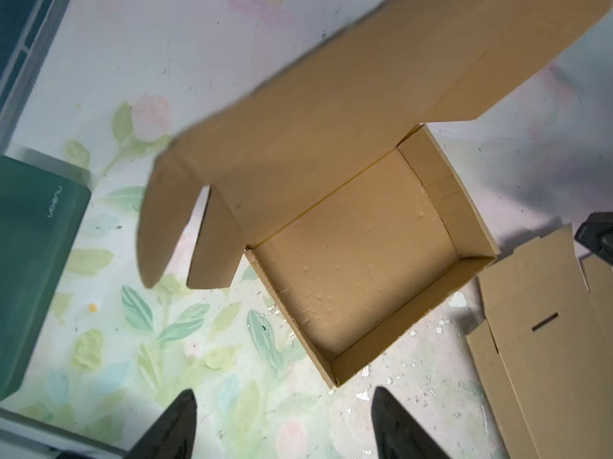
**The box located at 338,195 is fixed in place; which horizontal direction should the cardboard located at 563,345 be shifted to reach it? Format: JSON**
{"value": "left"}

**Which vertical direction, in this photo, should the gripper move to close the distance between itself and the box located at 338,195? Format: JSON**
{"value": "up"}

**If the robot picked up the cardboard located at 563,345 and carried it over to the box located at 338,195, would it move up or down in the image? Format: JSON**
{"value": "up"}

